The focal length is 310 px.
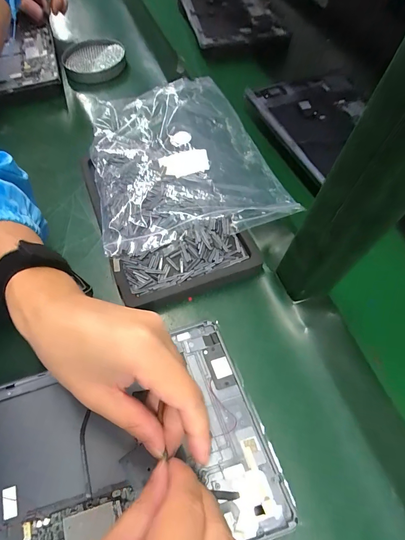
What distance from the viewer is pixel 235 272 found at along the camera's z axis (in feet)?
1.094

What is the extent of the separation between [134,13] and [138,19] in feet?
0.083

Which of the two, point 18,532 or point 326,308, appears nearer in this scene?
point 18,532

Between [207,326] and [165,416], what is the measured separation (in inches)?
4.69

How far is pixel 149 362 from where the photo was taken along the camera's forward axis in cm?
15.4

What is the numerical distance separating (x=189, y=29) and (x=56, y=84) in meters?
0.291

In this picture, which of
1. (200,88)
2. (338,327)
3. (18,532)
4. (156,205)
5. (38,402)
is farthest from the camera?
(200,88)

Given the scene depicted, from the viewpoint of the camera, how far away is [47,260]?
0.208m

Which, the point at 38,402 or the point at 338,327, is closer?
the point at 38,402

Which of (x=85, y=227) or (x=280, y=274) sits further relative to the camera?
(x=85, y=227)

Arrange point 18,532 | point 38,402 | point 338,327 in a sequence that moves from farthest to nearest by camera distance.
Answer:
point 338,327 > point 38,402 > point 18,532

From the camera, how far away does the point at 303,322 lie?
32.8cm

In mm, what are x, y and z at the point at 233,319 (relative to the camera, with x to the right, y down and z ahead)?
(28, 54, 333)

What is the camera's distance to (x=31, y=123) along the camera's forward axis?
490 millimetres

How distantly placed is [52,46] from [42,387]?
60.3 centimetres

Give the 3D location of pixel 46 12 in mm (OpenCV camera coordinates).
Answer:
(-299, -476, 569)

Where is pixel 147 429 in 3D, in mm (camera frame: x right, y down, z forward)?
(-35, 96, 177)

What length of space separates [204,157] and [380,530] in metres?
0.409

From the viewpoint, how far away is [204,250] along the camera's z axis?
0.347m

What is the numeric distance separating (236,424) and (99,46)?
0.649 meters

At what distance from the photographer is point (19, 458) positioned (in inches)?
8.96

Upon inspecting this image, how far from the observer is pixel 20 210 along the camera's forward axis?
9.69 inches

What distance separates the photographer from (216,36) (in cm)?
59.8
